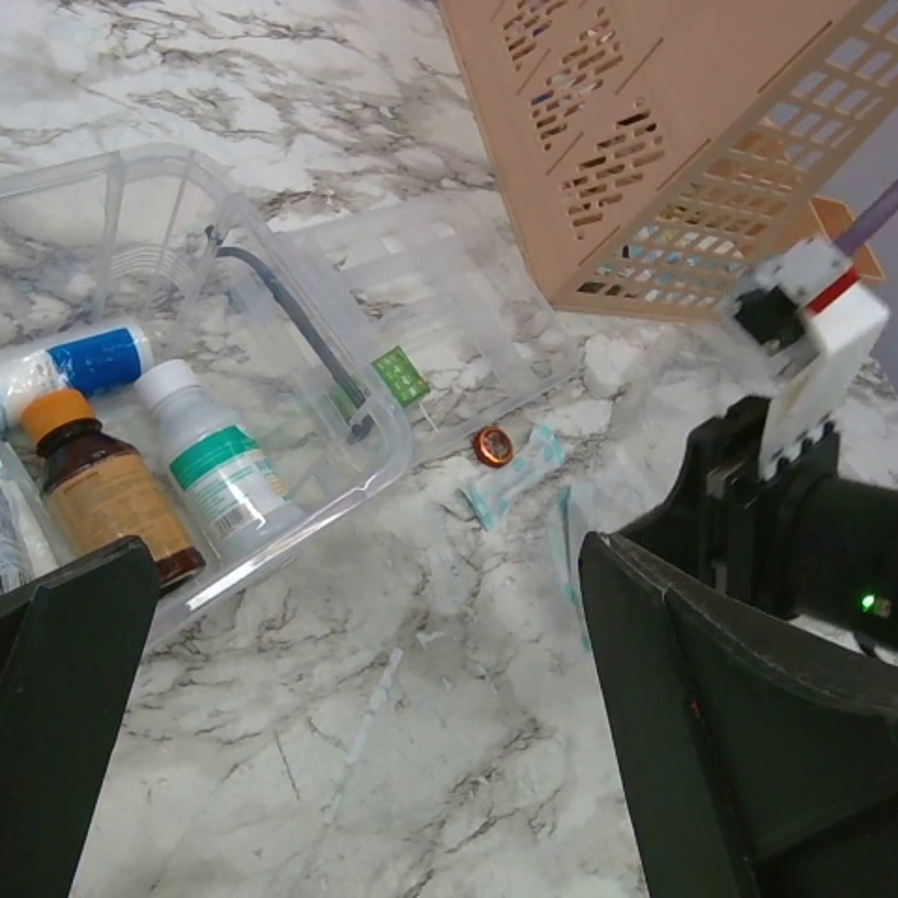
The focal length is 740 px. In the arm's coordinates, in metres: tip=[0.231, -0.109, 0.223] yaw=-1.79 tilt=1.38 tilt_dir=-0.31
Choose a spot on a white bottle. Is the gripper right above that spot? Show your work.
White bottle: at (227, 477)
Spot straight below the gripper: (168, 706)
Offset right in the picture ≈ 0.005 m
Offset up in the picture ≈ 0.092 m
Picture right, in the arm's axes = (cos(yaw), sin(yaw)) = (cos(-1.79), sin(-1.79)) = (-0.217, -0.976)
Picture up, in the arm's axes = (-sin(yaw), cos(yaw)) = (0.976, -0.217)
Move = offset right × picture right + offset up × picture up = 0.005 × (-0.217, -0.976) + 0.092 × (0.976, -0.217) = (0.089, -0.025) m
New position = tip + move = (0.231, -0.109) + (0.089, -0.025) = (0.320, -0.134) m
Length of the move = √(0.089² + (-0.025)²) = 0.092 m
Lined up (within 0.02 m)? 0.092 ≥ 0.02, so no
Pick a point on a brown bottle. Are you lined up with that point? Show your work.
Brown bottle: at (101, 491)
Spot straight below the gripper: (168, 706)
Offset right in the picture ≈ -0.046 m
Offset up in the picture ≈ 0.076 m
Picture right, in the arm's axes = (cos(yaw), sin(yaw)) = (cos(-1.79), sin(-1.79)) = (-0.217, -0.976)
Picture up, in the arm's axes = (-sin(yaw), cos(yaw)) = (0.976, -0.217)
Move = offset right × picture right + offset up × picture up = -0.046 × (-0.217, -0.976) + 0.076 × (0.976, -0.217) = (0.084, 0.028) m
New position = tip + move = (0.231, -0.109) + (0.084, 0.028) = (0.315, -0.081) m
Length of the move = √(0.084² + 0.028²) = 0.089 m
Lined up (within 0.02 m)? 0.089 ≥ 0.02, so no
